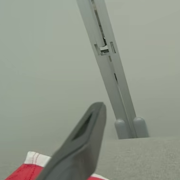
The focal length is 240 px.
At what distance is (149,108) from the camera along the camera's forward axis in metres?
0.740

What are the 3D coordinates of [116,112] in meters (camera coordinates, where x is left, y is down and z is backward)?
(-0.091, 0.075, -0.796)

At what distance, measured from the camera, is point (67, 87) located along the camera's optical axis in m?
0.824

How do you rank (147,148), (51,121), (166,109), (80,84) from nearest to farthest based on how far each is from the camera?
(147,148) → (166,109) → (80,84) → (51,121)

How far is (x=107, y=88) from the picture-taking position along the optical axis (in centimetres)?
76.9

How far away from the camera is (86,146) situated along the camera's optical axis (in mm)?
88

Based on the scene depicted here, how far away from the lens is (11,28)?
80.8cm

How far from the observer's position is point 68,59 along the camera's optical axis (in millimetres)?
778

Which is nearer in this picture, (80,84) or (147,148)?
(147,148)

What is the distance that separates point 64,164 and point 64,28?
693 mm

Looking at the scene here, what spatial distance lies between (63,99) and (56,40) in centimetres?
20.6

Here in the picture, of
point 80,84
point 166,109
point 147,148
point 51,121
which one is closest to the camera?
point 147,148

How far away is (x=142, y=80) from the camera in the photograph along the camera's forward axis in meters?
0.708

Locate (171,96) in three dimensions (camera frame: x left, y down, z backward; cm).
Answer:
(-24.8, 2.0, -69.1)

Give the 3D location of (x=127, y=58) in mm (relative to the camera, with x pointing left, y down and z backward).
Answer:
(-112, -95, -699)

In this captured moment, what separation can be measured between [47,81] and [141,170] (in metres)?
0.559

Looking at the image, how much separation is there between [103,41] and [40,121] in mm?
407

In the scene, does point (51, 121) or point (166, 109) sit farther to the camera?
point (51, 121)

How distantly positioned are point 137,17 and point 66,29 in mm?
222

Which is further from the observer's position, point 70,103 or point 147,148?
point 70,103

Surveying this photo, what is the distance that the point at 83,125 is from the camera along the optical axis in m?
0.098

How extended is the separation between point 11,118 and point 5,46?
28.2cm

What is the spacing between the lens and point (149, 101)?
0.730 meters
